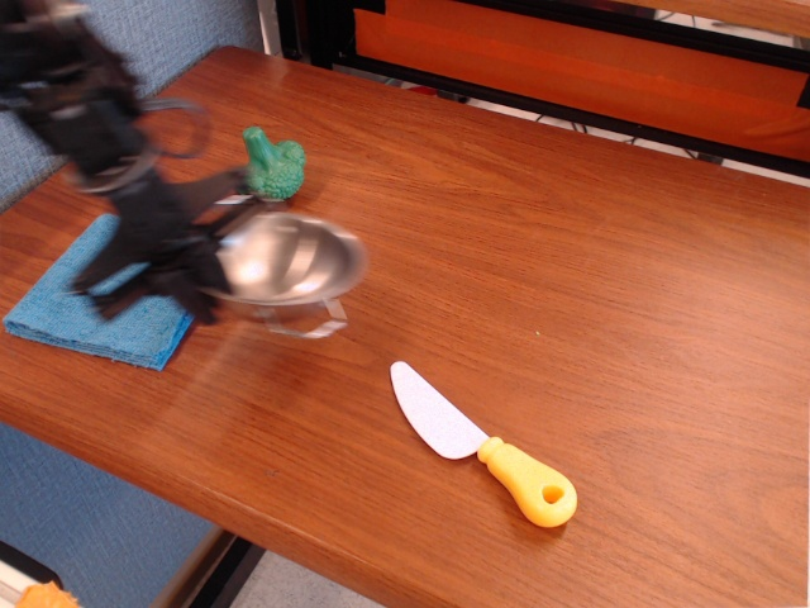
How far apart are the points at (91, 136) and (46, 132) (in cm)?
1.7
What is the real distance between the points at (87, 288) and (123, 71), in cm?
10.2
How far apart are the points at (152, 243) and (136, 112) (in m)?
0.066
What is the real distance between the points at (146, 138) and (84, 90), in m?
0.035
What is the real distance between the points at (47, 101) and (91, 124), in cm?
2.1
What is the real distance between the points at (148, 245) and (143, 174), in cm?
4.3
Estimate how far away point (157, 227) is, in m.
0.364
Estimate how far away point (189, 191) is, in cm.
38.6
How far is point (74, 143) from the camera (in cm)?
32.0
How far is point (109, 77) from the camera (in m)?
0.306
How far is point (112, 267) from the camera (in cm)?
36.7
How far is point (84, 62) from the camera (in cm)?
32.9
